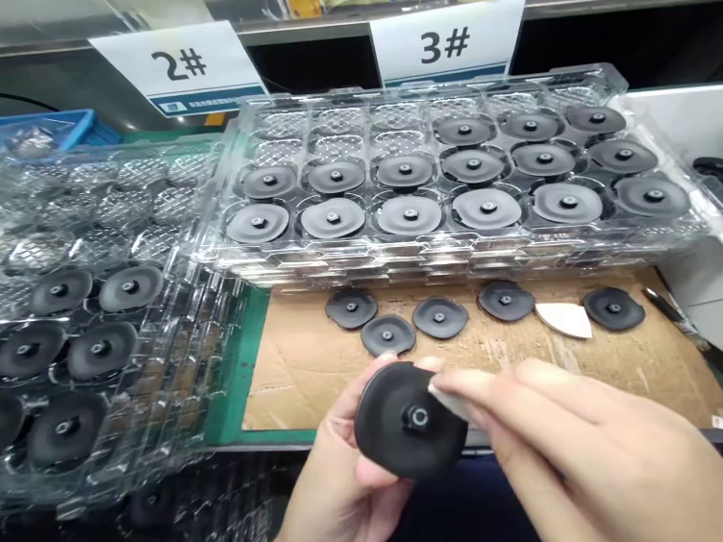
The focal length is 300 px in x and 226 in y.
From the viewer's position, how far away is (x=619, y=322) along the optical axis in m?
0.318

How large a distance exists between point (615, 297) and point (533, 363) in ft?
1.015

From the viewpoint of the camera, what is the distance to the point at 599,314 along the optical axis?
32.6 cm

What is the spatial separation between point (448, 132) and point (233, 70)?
0.393 meters

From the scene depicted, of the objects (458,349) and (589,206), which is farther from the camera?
(458,349)

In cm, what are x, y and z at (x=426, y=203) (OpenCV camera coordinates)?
(6.4, -8.8, 28.1)

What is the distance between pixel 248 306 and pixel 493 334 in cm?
31.7

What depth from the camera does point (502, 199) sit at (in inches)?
10.57

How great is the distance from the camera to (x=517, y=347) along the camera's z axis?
340 mm

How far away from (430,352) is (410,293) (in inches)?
3.77

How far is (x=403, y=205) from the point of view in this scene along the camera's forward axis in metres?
0.286

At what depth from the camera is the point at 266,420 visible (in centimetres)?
35.4

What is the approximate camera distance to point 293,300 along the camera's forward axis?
413 millimetres

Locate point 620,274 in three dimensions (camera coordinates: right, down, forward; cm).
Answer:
(32.9, 0.7, 35.0)

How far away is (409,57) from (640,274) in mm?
533

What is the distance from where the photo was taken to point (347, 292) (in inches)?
15.35

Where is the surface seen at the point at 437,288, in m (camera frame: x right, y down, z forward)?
(0.100, 0.030, 0.385)

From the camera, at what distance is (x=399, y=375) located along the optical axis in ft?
0.540

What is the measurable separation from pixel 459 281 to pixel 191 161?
417 millimetres

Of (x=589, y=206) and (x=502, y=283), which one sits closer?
(x=589, y=206)
